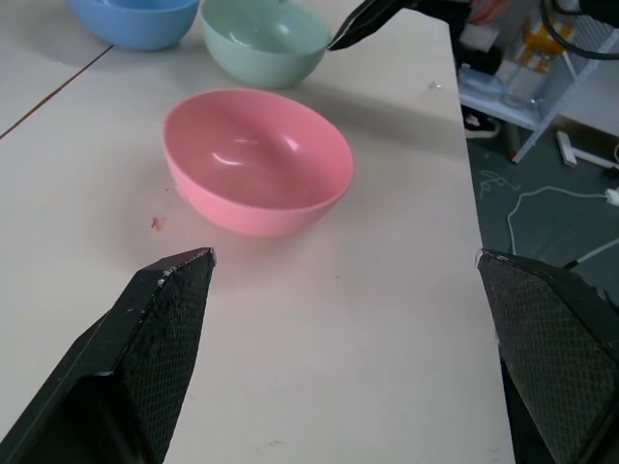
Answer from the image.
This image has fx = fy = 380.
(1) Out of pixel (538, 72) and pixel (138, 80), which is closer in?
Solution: Pixel (138, 80)
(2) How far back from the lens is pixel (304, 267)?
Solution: 10.2 inches
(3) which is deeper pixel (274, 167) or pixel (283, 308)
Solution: Pixel (274, 167)
